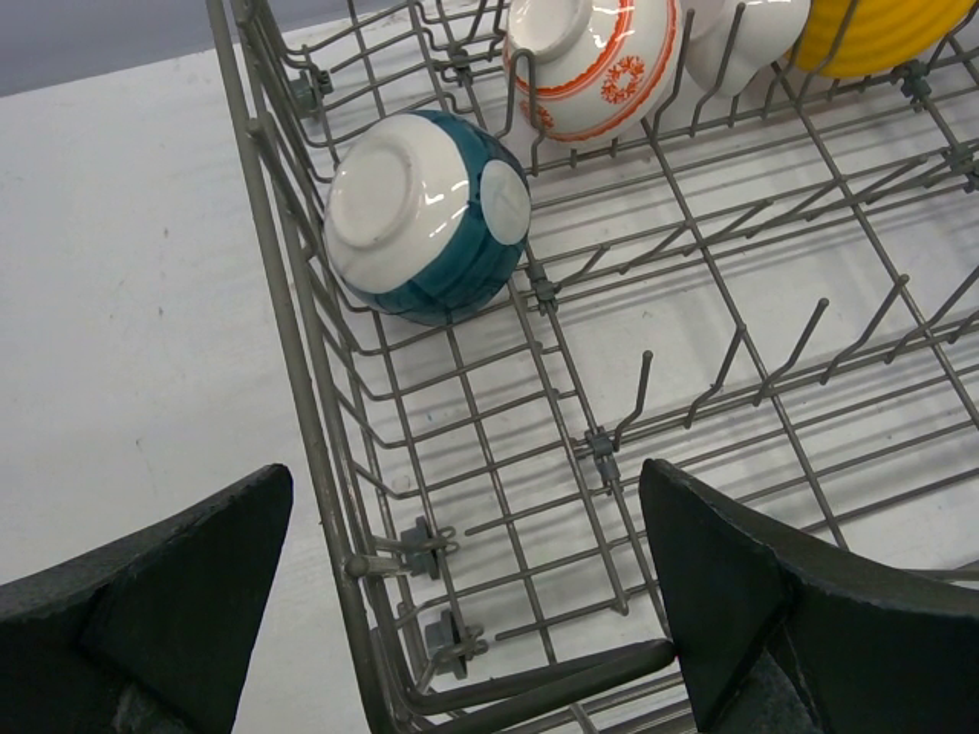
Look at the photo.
Give me the width of the bowl located at column 426, row 225, please.
A: 7.6cm
B: 10.7cm
Answer: B
Which is further off, the bowl located at column 426, row 225 or the dish rack located at column 739, row 302?
A: the bowl
B: the dish rack
Answer: B
